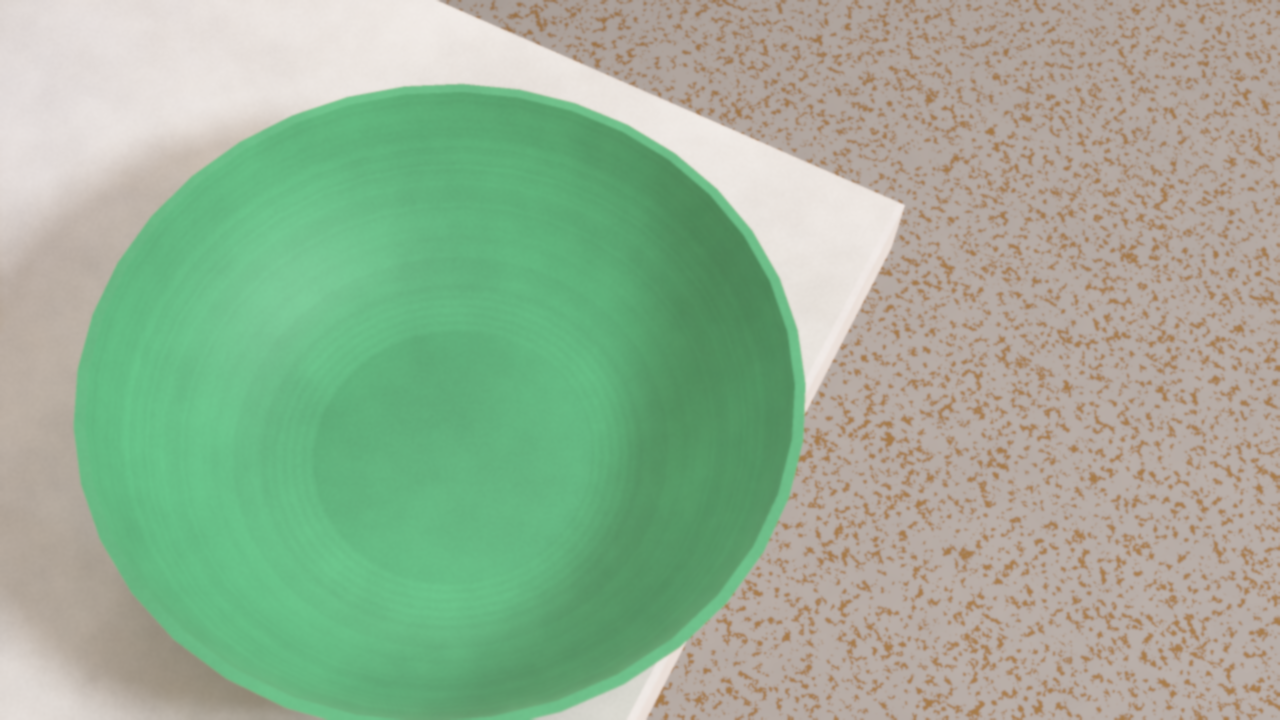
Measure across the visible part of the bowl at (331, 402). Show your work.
True size: about 19.3 cm
Opposite edges: (75, 402), (804, 402)
Size in pixels = 804 - 75 = 729 px
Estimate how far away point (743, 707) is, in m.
1.376
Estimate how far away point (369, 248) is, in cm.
53.0
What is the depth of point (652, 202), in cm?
51.6
